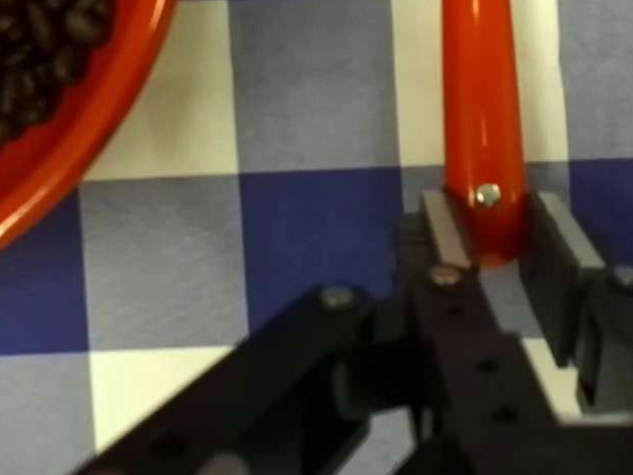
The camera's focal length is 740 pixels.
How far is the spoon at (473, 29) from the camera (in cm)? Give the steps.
Real size ≈ 1.6 cm
Edge pixels: (442, 32), (512, 27)
Size in pixels = √((512 − 442)² + (32 − 27)²) = 70 px
Distance from the camera = focal length × real size ÷ size in pixels = 740 × 1.6 ÷ 70 = 16.9 cm
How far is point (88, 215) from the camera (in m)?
0.187
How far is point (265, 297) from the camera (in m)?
0.186
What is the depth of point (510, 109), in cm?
16.6
